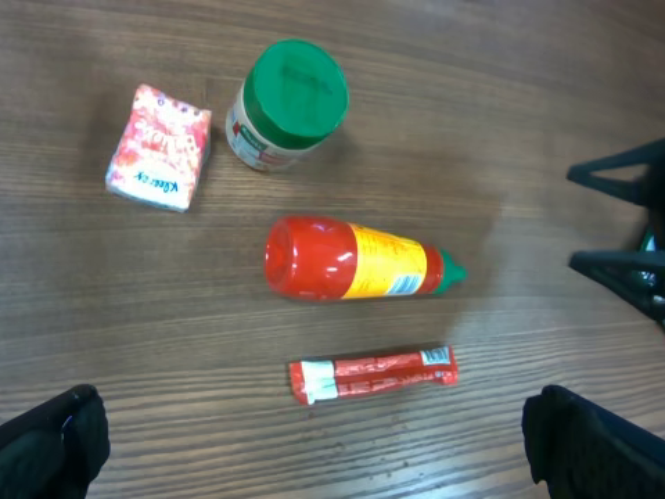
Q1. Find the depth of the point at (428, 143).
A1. approximately 17.0 in

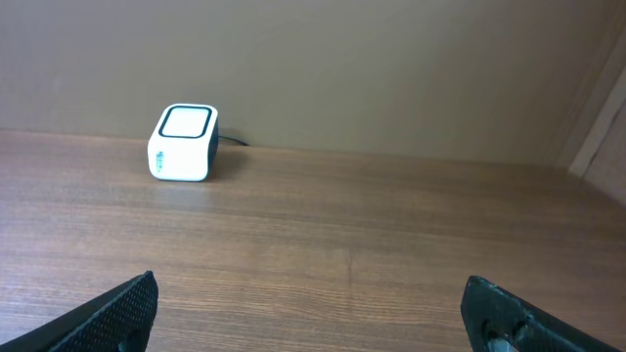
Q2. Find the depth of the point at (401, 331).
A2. approximately 11.1 in

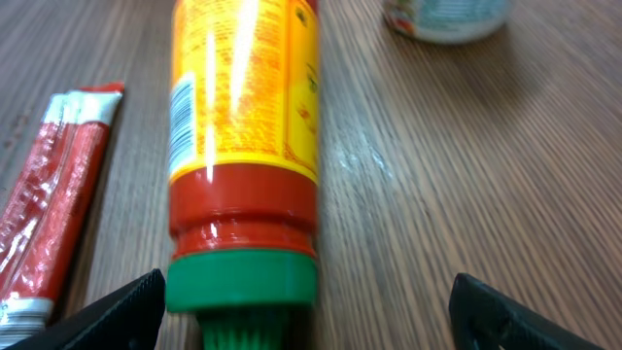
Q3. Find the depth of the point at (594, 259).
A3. approximately 4.0 in

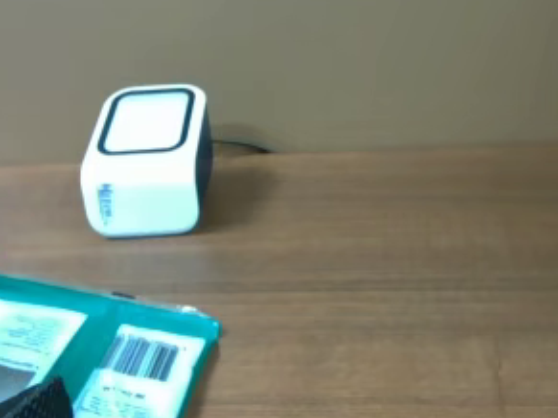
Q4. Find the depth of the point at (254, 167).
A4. approximately 24.1 in

